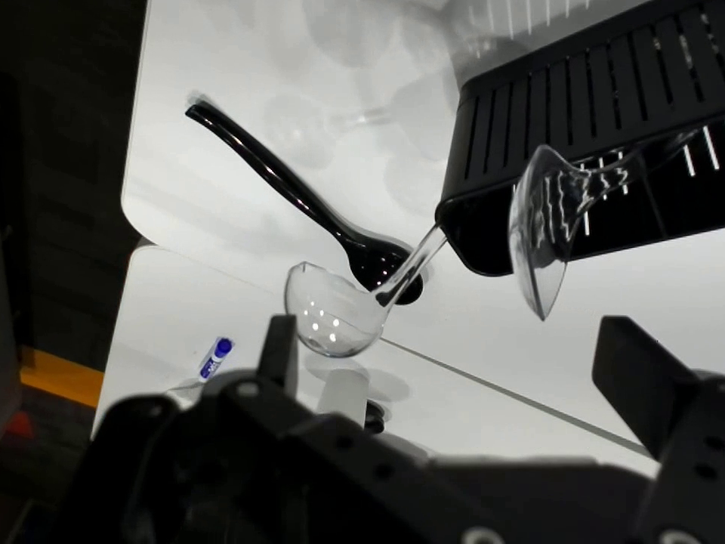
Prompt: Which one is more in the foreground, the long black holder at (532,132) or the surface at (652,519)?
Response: The surface at (652,519).

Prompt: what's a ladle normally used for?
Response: It's used for scooping and serving liquids like soup or punch.

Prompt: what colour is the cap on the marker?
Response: Blue

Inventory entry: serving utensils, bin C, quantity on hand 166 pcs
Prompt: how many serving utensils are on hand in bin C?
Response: 166 pcs

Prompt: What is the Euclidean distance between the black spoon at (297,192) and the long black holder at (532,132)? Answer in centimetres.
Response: I'd say 21.4 centimetres.

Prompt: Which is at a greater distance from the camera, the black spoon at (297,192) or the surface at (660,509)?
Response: That would be the black spoon at (297,192).

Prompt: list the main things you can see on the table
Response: black spoon, clear ladles, slotted black basket, marker

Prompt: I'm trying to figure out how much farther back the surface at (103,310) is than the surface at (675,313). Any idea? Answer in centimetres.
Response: The surface at (103,310) is 184.8 centimetres farther back.

